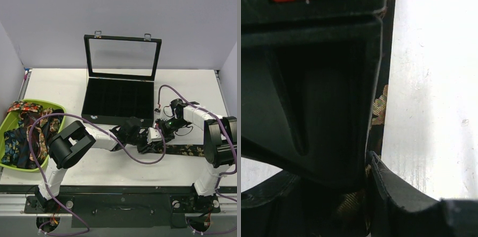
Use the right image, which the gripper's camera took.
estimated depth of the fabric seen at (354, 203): 116 mm
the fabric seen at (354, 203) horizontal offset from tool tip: 7 mm to the right
